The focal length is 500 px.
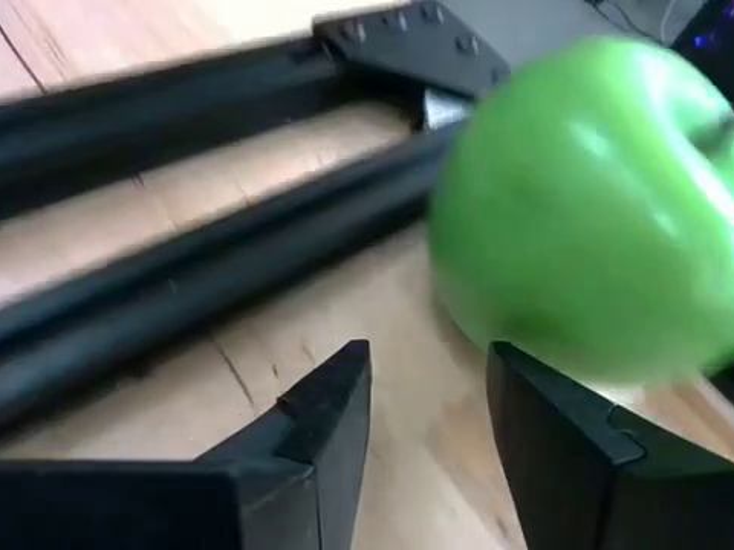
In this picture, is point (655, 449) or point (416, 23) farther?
point (416, 23)

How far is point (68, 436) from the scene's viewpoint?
0.11 m

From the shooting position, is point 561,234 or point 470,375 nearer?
point 561,234

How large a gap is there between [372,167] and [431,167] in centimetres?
2.1

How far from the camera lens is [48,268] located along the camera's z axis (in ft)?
0.41

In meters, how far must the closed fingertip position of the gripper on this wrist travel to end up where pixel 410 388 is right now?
0.03

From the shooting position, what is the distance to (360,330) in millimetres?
141

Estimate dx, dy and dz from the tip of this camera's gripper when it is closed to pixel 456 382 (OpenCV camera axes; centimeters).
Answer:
(1.0, 1.1, 3.1)

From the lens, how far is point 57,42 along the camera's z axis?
0.16 m

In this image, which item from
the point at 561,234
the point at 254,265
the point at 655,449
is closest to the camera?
the point at 655,449

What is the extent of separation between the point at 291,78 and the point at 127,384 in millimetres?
104

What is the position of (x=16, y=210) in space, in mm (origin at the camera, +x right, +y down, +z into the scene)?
(-90, -17, 131)

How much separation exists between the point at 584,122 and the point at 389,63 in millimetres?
91

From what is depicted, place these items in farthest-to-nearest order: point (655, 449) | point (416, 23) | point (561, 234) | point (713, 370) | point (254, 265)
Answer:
point (416, 23) → point (713, 370) → point (254, 265) → point (561, 234) → point (655, 449)

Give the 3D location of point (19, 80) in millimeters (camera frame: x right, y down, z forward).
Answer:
(-103, -58, 151)

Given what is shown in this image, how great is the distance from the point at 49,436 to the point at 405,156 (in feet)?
0.38

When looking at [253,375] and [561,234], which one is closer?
[561,234]

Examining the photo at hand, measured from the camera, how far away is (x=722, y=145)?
0.10 meters

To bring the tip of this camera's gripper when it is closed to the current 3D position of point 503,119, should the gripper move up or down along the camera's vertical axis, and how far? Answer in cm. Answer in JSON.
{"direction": "up", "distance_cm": 5.2}

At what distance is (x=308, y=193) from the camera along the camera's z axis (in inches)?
5.38

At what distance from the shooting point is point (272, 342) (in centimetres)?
13.3

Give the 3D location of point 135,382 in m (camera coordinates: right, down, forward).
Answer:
(-0.054, 0.025, 0.118)

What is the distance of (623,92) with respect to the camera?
3.63 inches

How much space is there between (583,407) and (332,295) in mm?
85

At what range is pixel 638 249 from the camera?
0.09m

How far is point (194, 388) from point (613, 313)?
0.10 m

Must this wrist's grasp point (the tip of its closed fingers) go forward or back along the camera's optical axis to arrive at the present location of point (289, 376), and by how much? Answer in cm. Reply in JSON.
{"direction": "forward", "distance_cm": 2.0}
